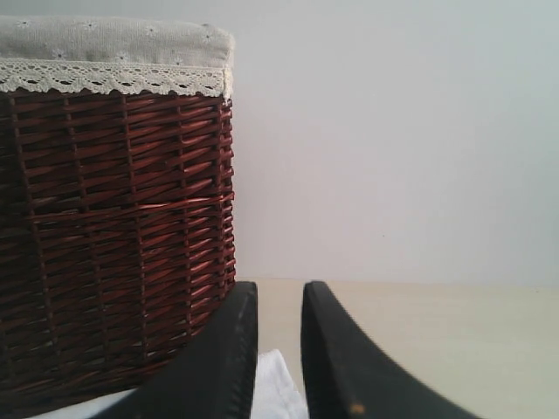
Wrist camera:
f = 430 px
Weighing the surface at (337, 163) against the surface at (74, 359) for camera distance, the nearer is the surface at (74, 359).
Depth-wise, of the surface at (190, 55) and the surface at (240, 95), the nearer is the surface at (190, 55).
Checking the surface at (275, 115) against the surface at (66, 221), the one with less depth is the surface at (66, 221).
